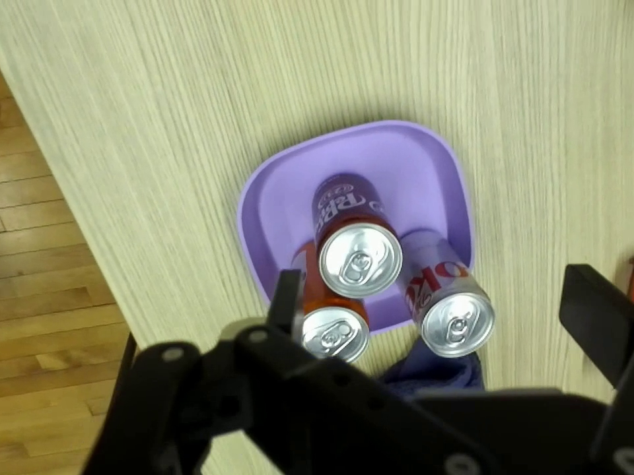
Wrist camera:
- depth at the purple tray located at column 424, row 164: 0.393 meters
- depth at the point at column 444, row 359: 0.452 meters
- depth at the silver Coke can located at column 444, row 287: 0.336 meters
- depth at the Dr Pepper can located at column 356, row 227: 0.303 meters
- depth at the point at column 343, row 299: 0.329 meters
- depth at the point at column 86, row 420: 1.444 meters
